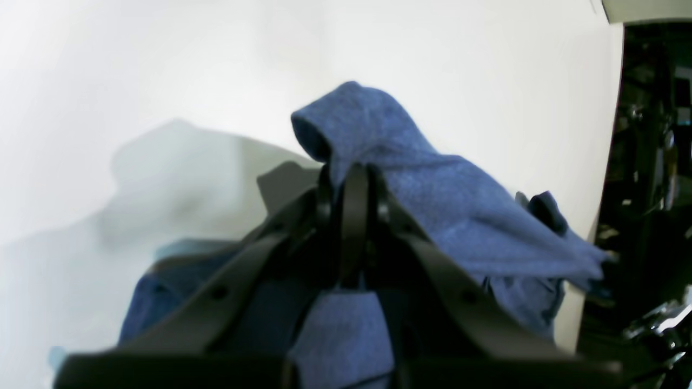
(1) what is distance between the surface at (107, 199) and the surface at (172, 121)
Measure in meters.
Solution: 0.049
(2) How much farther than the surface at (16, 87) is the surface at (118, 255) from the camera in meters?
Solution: 0.028
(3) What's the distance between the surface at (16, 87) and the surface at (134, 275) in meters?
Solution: 0.095
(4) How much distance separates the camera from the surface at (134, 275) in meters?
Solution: 0.150
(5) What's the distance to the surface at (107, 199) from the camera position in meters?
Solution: 0.140
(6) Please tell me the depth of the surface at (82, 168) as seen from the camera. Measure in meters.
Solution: 0.132
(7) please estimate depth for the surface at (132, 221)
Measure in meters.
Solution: 0.147
